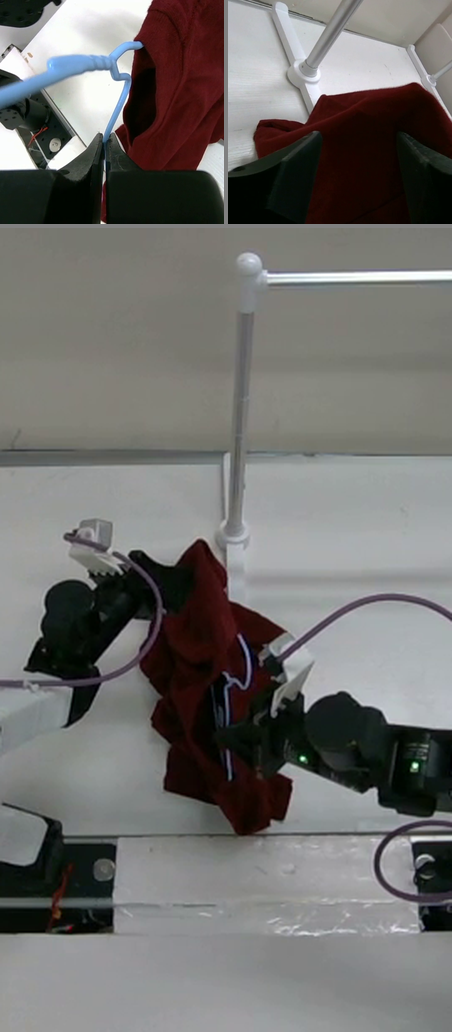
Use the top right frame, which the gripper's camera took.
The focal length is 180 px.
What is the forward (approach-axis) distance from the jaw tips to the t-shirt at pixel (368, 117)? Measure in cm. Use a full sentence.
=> For the fingertips to be even with the t-shirt at pixel (368, 117), the arm must advance 1 cm.
